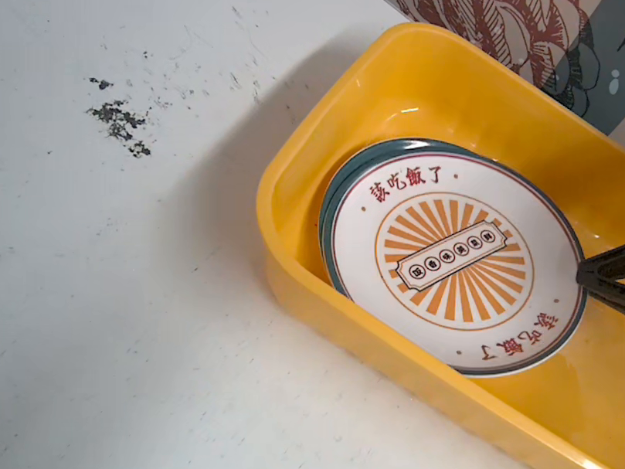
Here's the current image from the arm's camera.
The distance between the camera and pixel (431,205) comes out to 374 mm.
Straight-line distance, pixel (509,318) to pixel (325,395): 132 mm.
The distance between the lens and pixel (263,105) is 418 mm.
Between pixel (325,395) and pixel (523,256), the one that comes first in depth is pixel (325,395).
From where the picture was taken, pixel (509,318) is about 331 mm away.
The distance between the lens and pixel (50,310) is 308 mm.
Seen from the camera, pixel (352,52) lies at a depth of 473 mm.
